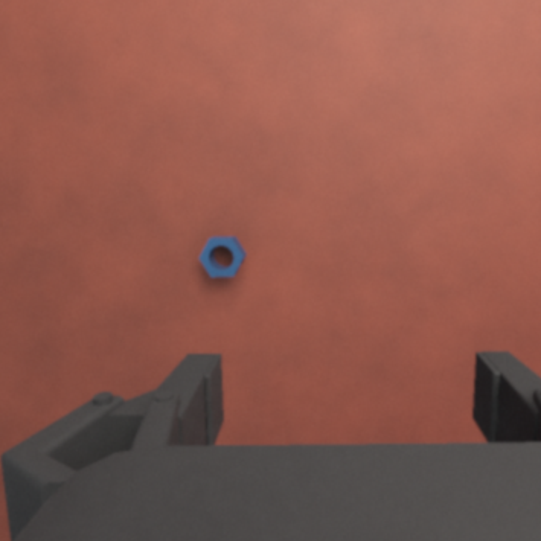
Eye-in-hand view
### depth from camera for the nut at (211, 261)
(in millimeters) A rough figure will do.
402mm

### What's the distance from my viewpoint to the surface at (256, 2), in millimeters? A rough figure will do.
371mm

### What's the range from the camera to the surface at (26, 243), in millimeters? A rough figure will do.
431mm

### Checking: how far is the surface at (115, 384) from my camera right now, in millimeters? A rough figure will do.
446mm

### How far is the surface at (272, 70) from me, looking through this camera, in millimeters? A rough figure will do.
380mm

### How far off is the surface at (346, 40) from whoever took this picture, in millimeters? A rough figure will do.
368mm

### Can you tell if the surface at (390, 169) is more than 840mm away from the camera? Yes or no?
No

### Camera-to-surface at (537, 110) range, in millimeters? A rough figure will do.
359mm

